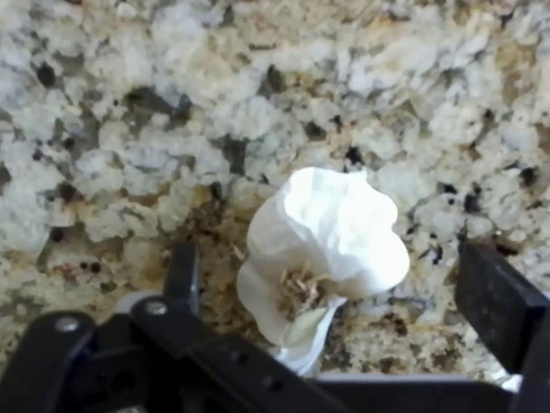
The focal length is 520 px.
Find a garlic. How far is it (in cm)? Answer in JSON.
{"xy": [327, 251], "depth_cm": 13.3}
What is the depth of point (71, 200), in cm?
17.2
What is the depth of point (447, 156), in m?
0.169
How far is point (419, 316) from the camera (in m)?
0.185
